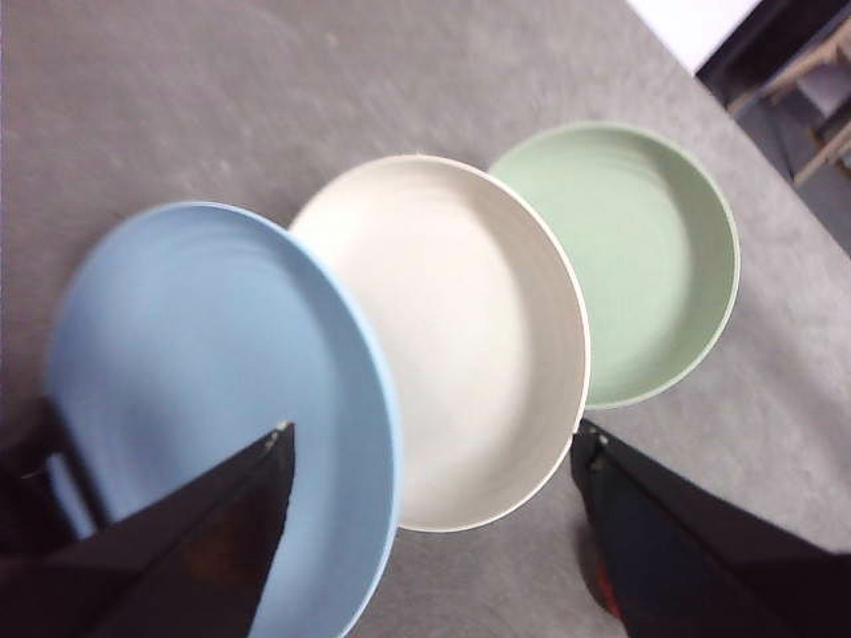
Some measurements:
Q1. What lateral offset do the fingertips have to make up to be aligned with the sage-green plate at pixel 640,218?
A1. right 5.7 inches

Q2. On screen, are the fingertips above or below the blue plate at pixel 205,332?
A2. below

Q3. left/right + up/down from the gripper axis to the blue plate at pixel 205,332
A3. left 4.2 inches / down 1.2 inches

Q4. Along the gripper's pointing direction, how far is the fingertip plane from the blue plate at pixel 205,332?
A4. about 5.7 inches

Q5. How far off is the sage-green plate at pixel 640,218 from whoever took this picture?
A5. about 16.8 inches

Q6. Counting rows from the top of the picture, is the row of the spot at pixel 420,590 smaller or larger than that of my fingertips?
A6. larger

